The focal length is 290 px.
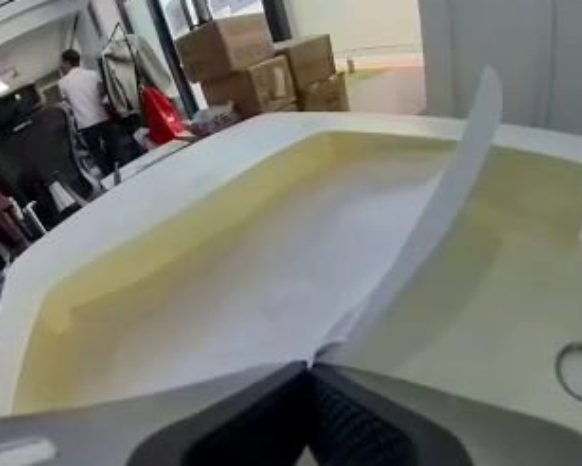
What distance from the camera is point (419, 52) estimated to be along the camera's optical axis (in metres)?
1.01

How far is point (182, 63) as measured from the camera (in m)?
0.88

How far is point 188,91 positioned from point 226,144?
260.8 centimetres

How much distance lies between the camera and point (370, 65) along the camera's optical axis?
4.017 ft

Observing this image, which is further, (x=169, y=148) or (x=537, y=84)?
(x=169, y=148)

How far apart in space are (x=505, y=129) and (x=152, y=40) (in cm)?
333.4

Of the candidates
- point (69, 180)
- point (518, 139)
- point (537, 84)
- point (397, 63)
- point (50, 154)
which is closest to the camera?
point (518, 139)

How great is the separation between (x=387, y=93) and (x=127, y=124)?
253.8cm

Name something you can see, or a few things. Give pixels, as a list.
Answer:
- box floor (175,241)
- sheet (270,275)

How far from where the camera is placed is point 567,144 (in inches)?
8.71

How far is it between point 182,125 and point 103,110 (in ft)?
3.25

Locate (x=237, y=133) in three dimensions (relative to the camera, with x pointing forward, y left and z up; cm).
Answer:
(53.6, 10.4, 19.2)

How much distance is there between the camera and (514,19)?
505 mm

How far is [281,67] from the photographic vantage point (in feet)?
3.07

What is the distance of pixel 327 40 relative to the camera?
105.1 cm

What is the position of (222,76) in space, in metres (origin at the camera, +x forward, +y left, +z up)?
(0.874, 0.232, 0.518)

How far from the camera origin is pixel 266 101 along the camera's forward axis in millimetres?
911

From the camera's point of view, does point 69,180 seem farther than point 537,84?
Yes
